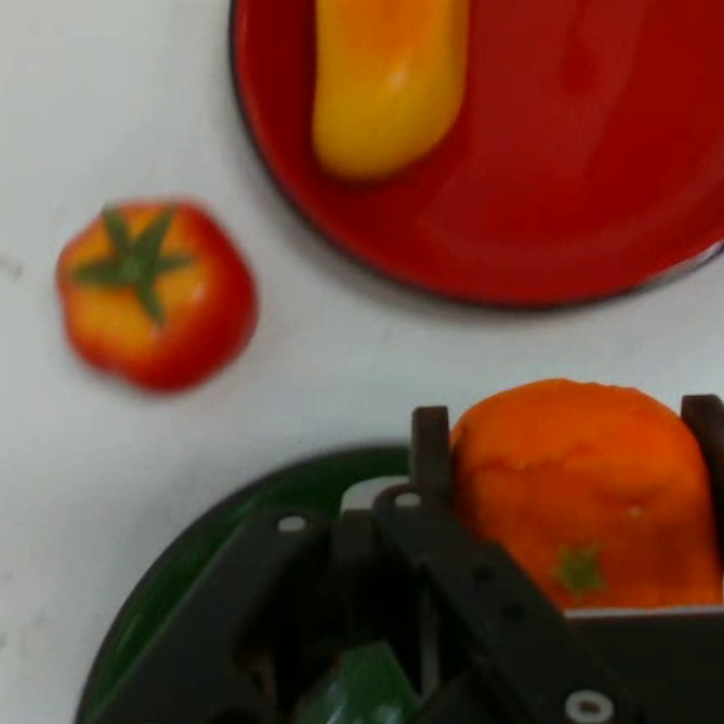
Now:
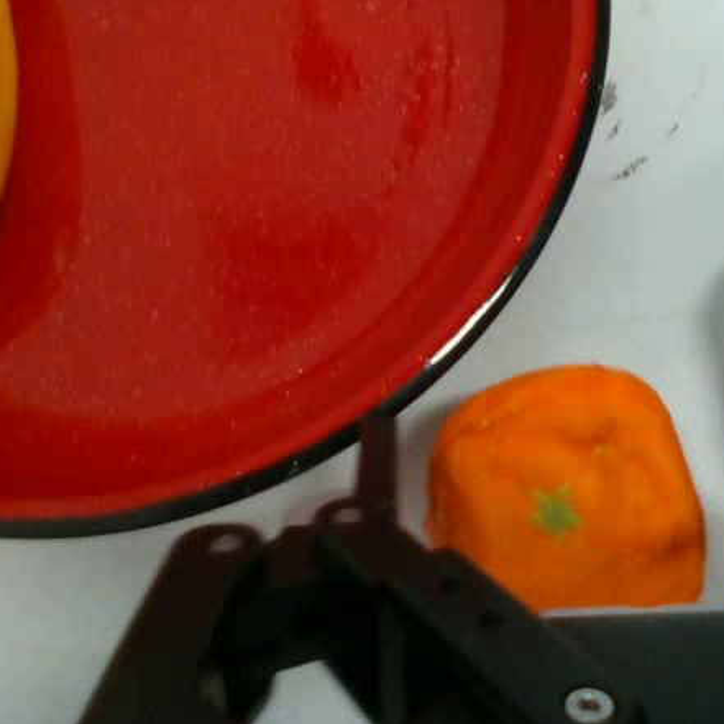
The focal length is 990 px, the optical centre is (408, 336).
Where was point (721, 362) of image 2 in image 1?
out of view
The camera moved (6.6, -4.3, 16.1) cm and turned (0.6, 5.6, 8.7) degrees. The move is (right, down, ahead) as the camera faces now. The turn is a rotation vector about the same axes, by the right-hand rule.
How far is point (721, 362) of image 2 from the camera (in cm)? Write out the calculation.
Match in image 1: out of view, so can't triangulate
Estimated depth ≈ 22.5 cm
